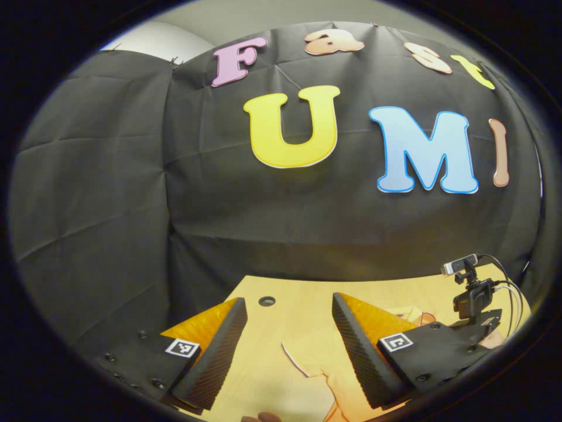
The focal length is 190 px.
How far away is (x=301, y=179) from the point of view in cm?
62.7

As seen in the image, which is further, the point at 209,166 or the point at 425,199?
the point at 209,166

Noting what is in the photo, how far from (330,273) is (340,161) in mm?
462

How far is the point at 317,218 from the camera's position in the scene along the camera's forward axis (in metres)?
0.634

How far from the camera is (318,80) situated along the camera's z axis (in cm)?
54.6

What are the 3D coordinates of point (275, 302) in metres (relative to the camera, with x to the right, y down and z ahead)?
(-0.021, 0.360, 0.579)

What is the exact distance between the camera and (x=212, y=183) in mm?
717

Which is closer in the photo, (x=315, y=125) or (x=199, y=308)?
(x=315, y=125)

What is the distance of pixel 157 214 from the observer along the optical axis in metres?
0.749

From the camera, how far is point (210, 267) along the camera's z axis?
2.582 feet

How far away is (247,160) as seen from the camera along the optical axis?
2.184 feet

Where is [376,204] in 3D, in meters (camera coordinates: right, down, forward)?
(0.321, -0.027, 0.570)

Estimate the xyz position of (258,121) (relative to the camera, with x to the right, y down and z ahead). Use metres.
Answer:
(-0.086, -0.384, 0.627)

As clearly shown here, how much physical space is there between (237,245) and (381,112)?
2.580 feet

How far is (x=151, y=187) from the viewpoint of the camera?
718 millimetres

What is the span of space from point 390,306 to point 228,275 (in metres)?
0.675

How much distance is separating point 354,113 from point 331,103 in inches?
3.67

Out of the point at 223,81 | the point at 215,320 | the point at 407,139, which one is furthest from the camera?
the point at 223,81

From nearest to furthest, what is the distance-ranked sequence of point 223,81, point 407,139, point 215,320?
point 215,320
point 407,139
point 223,81

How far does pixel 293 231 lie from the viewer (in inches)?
26.00

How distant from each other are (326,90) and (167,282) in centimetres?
118.3

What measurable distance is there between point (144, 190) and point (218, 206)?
37.8cm

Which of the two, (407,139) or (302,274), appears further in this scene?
(302,274)
